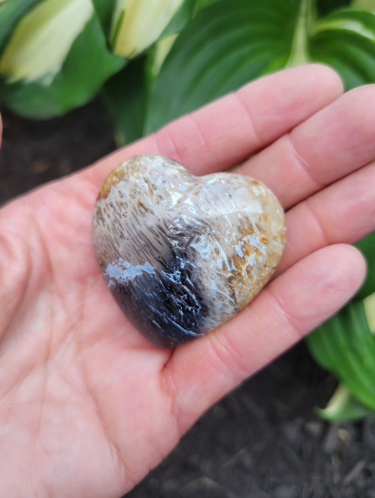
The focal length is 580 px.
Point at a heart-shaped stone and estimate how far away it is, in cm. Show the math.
Position in the image: (184, 245)
Endpoints: (93, 233), (279, 258)
Apparent span = sqrt((279 - 93)^2 + (258 - 233)^2) = 188 px
True span ≈ 5.5 cm
Distance from the camera = focal length * true span / apparent span = 580 * 5.5 / 188 = 17.0 cm
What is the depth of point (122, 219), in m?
0.174
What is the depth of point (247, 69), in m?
0.203
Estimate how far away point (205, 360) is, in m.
0.172
